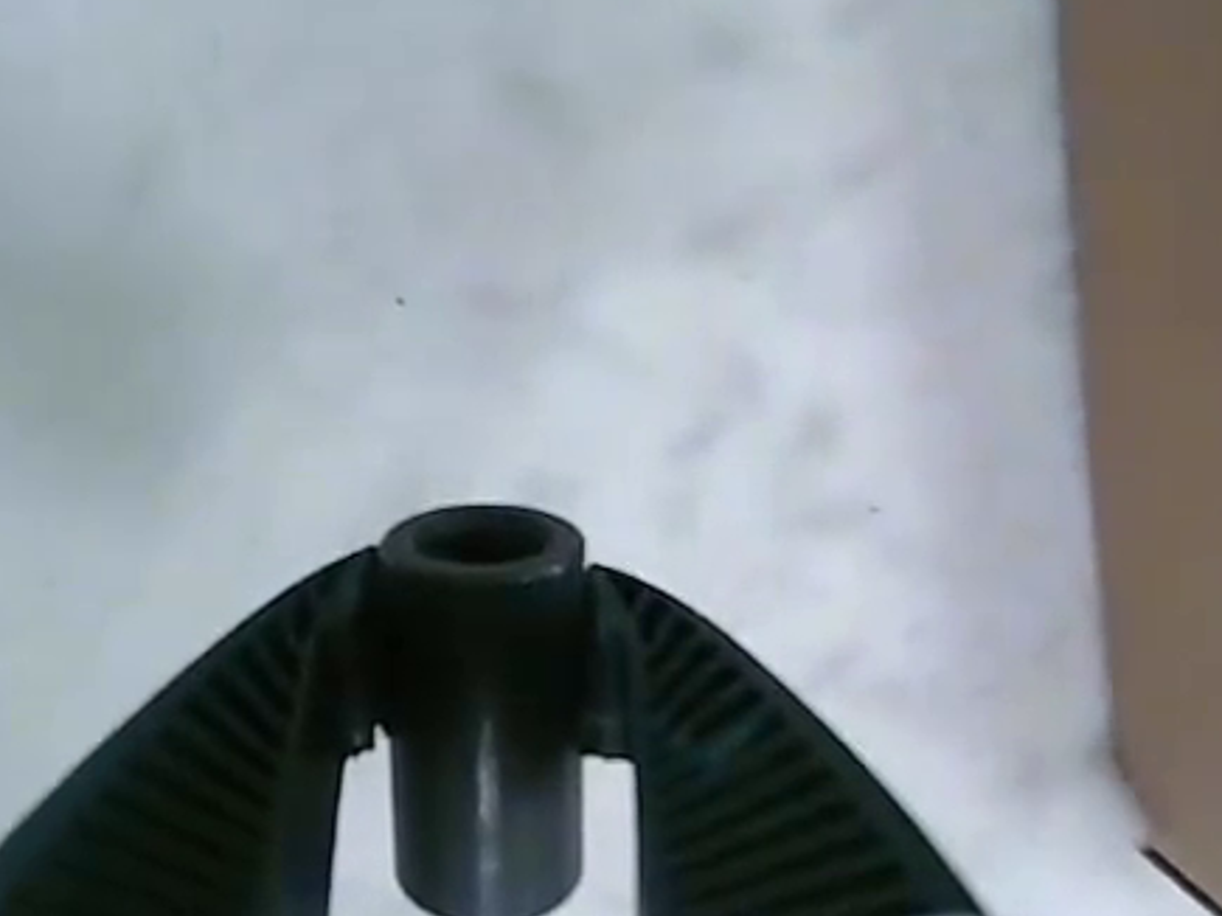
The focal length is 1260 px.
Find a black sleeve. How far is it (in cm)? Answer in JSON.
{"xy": [484, 734], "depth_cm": 12.1}
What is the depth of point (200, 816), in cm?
9.6
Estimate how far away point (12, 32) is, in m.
0.15
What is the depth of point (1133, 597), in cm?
18.5
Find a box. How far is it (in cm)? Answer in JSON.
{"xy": [1184, 313], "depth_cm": 16.2}
